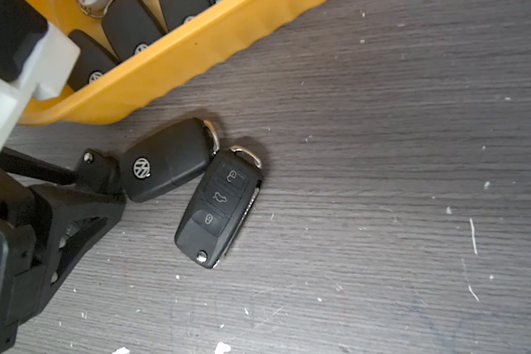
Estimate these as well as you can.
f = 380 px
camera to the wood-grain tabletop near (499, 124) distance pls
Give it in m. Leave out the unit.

0.187

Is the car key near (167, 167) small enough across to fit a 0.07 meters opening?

yes

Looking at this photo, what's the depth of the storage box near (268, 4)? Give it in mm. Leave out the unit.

182

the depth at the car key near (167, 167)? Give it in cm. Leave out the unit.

23.1

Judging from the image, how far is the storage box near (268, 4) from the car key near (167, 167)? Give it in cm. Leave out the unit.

10.7

